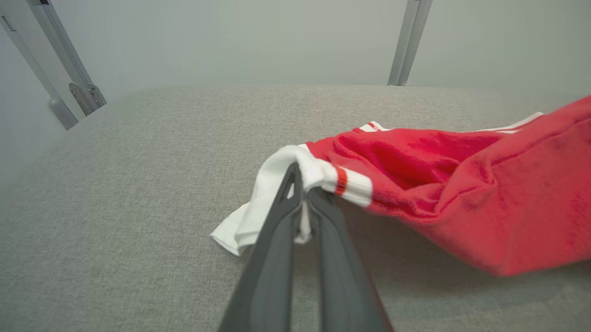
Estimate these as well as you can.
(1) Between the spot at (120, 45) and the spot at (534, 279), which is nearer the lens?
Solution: the spot at (534, 279)
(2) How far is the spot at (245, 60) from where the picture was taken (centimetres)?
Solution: 63.9 centimeters
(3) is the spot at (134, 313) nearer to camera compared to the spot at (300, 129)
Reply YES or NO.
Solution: YES
